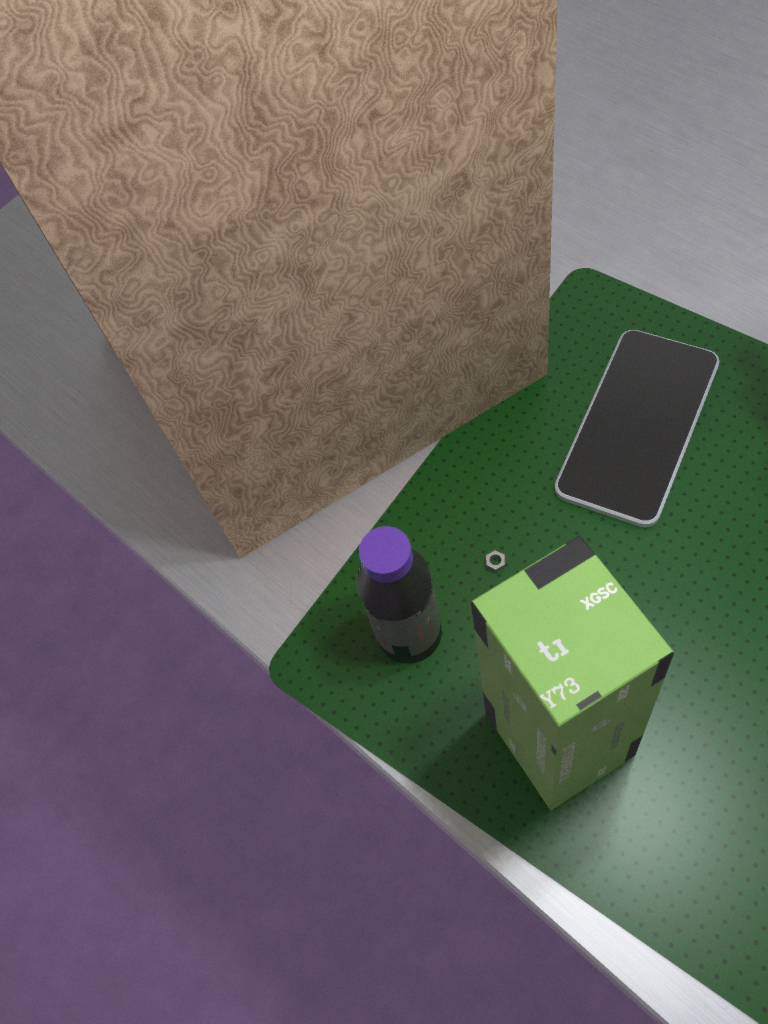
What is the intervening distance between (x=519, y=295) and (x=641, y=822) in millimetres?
348

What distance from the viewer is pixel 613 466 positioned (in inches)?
28.19

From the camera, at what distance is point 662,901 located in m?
0.586

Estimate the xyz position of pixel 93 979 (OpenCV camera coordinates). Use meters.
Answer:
(-0.377, 0.606, 1.285)

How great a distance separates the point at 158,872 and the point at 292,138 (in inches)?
44.26

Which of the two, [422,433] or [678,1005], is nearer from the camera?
[678,1005]

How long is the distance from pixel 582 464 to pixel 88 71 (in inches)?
17.42

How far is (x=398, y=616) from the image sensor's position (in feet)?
1.967

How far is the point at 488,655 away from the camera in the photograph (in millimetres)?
520

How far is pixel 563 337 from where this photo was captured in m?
0.785

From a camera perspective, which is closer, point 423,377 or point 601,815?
point 601,815

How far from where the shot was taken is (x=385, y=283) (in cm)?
58.4

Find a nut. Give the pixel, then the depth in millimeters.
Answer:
[495, 556], 700 millimeters

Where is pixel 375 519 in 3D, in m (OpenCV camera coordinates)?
(-0.006, 0.006, 0.732)

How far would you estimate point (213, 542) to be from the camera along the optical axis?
2.428 feet

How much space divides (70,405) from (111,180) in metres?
0.414

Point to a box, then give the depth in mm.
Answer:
(567,669), 461 mm

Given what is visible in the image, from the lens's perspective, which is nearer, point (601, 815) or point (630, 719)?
point (630, 719)

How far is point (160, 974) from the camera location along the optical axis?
1.278 m
